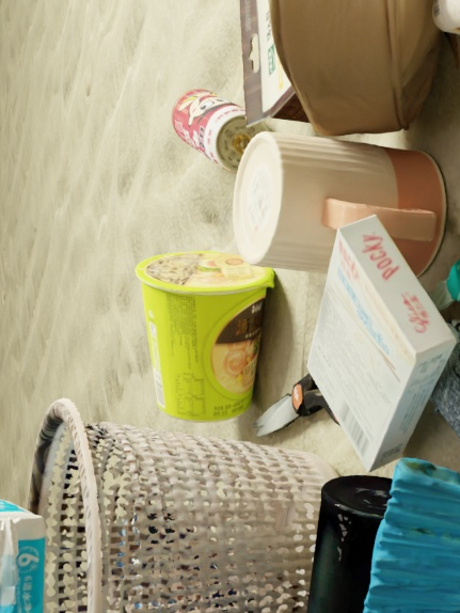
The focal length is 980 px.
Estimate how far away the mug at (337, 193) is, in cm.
57.9
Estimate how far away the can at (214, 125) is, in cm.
86.7
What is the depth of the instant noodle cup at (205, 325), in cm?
82.0
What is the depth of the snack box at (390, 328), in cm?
55.7
